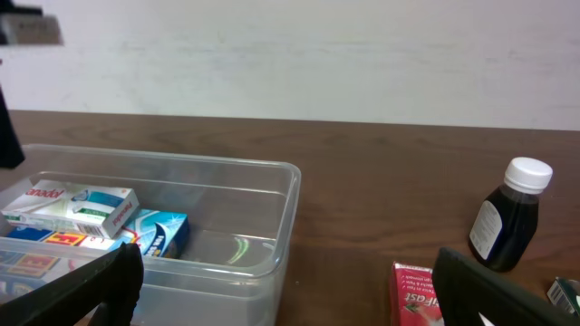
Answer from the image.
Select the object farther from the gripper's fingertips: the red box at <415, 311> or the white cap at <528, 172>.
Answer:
white cap
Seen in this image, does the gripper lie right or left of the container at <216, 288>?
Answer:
right
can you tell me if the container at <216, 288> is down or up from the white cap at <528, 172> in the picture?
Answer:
down
